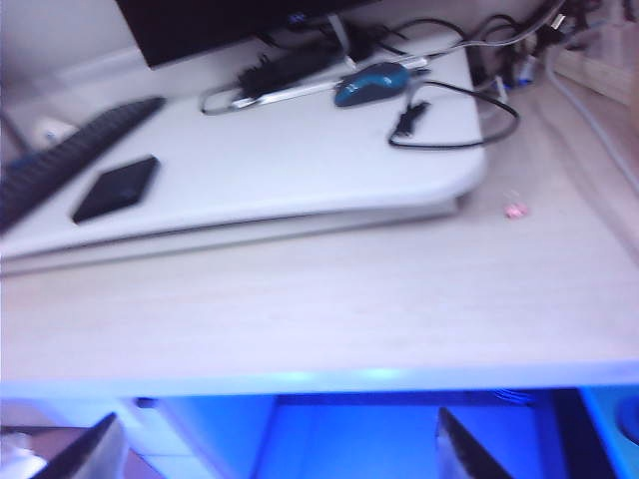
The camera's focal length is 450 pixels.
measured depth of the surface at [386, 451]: 40.6 in
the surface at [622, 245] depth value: 13.1 in
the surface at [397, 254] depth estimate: 15.7 in
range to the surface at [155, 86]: 34.5 in
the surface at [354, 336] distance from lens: 13.3 in
